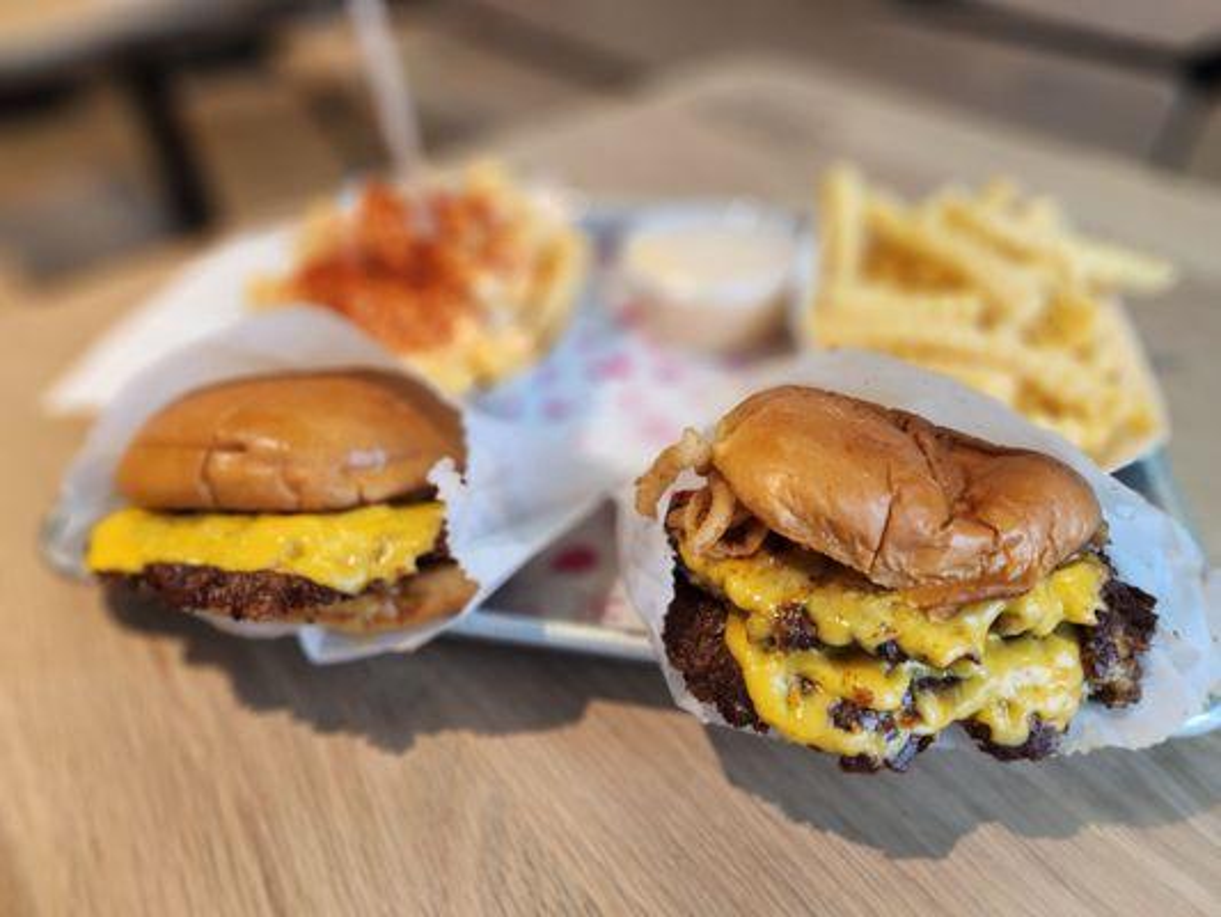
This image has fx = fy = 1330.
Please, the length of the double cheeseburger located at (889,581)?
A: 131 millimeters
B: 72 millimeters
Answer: A
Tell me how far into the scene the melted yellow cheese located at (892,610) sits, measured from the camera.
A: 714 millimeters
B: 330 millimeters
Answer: B
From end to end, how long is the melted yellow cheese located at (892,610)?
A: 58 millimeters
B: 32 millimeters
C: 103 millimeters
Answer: C
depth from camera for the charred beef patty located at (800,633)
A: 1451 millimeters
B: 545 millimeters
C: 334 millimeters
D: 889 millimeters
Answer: C
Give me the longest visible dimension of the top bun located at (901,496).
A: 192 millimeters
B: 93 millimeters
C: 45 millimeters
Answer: B
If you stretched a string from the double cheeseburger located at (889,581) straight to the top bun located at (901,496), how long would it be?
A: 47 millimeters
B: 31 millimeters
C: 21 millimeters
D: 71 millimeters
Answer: C
